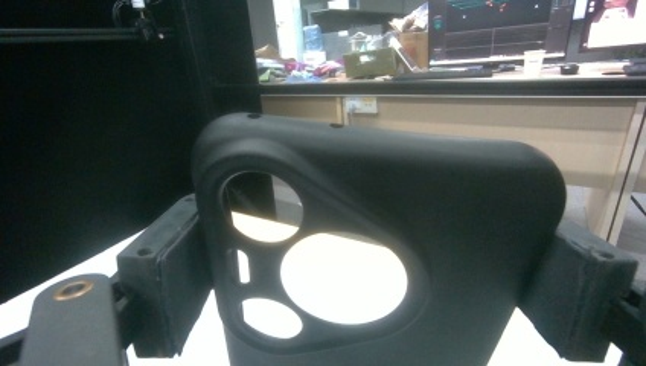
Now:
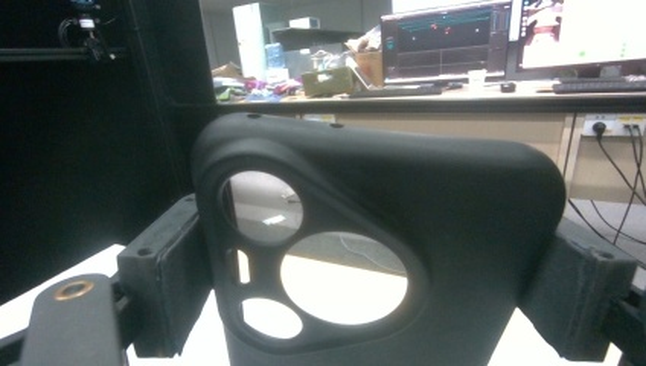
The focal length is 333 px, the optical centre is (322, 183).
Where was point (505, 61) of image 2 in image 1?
[566, 41]
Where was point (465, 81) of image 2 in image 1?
[519, 63]
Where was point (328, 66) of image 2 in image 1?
[371, 47]
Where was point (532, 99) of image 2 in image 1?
[599, 82]
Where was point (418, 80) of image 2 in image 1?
[466, 61]
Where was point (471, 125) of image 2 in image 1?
[524, 110]
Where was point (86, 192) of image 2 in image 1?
[135, 168]
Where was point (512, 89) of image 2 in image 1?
[574, 71]
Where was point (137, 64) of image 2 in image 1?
[184, 44]
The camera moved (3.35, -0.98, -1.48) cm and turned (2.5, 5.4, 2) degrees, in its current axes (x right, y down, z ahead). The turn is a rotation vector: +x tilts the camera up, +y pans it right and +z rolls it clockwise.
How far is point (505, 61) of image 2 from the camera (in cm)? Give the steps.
Match in image 1: (566, 41)
Lens distortion: small
Without the rotation = (566, 41) rotated by (-2.5, -5.4, -2) degrees = (513, 58)
Parallax in x = 513 - 505 = 8 px, too small to triangulate
Depth by eye ~ 160.4 cm
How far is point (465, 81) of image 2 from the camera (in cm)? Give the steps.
Match in image 1: (519, 63)
Lens distortion: small
Without the rotation = (519, 63) rotated by (-2.5, -5.4, -2) degrees = (473, 79)
Parallax in x = 473 - 465 = 8 px, too small to triangulate
Depth by eye ~ 166.1 cm
